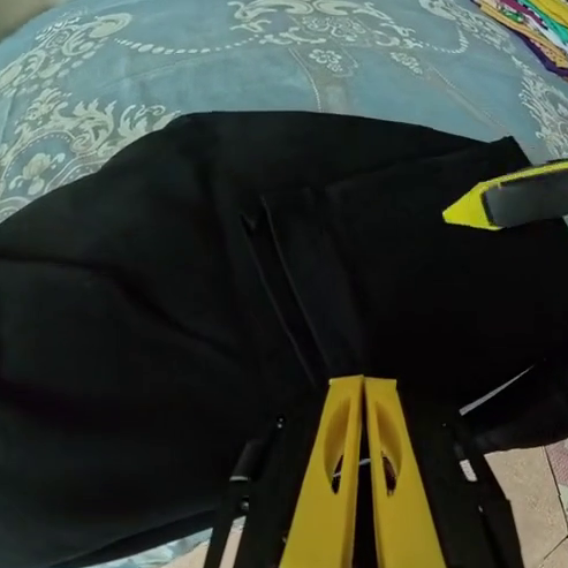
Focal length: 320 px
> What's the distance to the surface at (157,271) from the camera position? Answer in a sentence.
Seen from the camera, the surface at (157,271) lies at a depth of 27.9cm.
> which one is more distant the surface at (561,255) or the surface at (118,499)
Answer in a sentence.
Of the pair the surface at (561,255) and the surface at (118,499), the one farther out is the surface at (561,255).
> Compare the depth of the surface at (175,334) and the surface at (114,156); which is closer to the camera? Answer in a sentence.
Checking the surface at (175,334) against the surface at (114,156), the one with less depth is the surface at (175,334).
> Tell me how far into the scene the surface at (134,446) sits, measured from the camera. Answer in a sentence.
From the viewpoint of this photo, the surface at (134,446) is 21.0cm away.
